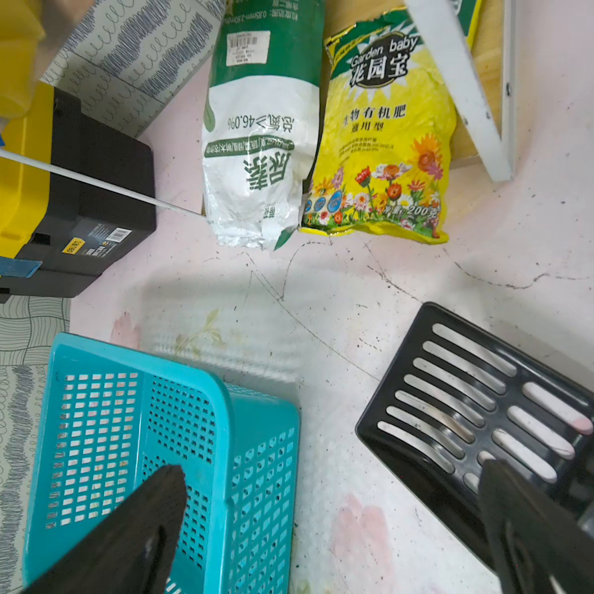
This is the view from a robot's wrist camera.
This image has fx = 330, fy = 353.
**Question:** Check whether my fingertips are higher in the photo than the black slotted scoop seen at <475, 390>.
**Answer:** no

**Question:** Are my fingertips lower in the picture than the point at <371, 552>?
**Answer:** no

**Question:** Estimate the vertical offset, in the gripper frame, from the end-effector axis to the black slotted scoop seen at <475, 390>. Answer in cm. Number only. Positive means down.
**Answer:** 5.4

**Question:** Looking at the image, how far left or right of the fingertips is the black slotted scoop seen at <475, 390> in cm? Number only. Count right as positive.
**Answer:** 8.8

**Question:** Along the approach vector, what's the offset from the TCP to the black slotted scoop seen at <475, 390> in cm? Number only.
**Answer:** 9.5

